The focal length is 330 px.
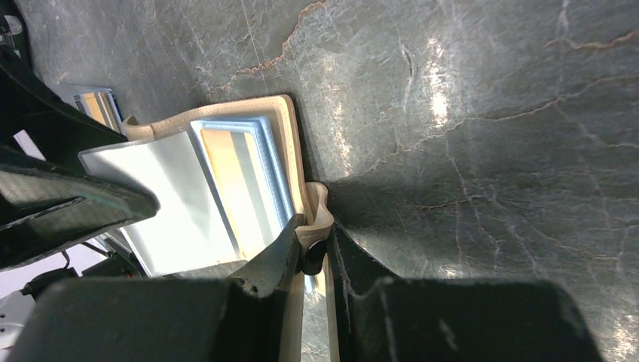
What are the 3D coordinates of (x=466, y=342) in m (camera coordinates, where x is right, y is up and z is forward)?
(0.014, -0.015, 0.030)

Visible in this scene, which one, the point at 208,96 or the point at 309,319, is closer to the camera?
the point at 208,96

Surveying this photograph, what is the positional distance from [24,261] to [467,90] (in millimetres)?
227

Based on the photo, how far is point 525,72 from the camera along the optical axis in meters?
0.08

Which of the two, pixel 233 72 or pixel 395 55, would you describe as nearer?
pixel 395 55

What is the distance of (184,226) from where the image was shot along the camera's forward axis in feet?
0.67

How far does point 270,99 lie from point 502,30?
90 mm

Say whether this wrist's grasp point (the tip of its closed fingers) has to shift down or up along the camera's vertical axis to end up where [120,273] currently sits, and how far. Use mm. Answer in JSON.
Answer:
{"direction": "down", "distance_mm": 138}

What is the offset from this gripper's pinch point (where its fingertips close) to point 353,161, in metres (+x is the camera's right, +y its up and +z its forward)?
(0.015, 0.025, -0.021)

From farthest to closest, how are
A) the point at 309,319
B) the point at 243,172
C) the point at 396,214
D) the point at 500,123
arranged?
1. the point at 309,319
2. the point at 243,172
3. the point at 396,214
4. the point at 500,123

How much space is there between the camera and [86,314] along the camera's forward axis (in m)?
0.03

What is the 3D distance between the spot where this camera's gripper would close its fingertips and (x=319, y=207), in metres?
0.01

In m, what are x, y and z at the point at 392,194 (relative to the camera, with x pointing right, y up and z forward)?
(0.028, -0.004, 0.122)

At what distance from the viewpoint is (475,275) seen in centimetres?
11.2

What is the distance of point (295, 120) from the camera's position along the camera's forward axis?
5.45 inches

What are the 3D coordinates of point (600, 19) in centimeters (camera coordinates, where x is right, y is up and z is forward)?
(5.9, 3.4, 6.7)

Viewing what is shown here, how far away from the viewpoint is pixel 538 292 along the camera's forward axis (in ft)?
0.11

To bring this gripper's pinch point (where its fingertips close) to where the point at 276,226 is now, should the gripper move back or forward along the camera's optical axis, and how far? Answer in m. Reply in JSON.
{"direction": "forward", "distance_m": 0.018}

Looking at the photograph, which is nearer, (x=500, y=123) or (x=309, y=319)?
(x=500, y=123)

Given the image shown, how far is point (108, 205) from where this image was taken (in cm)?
18.1

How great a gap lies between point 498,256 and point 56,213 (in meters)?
0.21

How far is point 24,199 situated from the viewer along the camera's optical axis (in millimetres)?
167

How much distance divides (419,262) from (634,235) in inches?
2.51

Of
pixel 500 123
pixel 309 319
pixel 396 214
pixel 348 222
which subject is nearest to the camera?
pixel 500 123

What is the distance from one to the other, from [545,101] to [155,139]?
175mm

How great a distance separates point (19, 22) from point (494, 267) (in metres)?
0.55

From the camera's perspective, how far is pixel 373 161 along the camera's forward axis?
122 mm
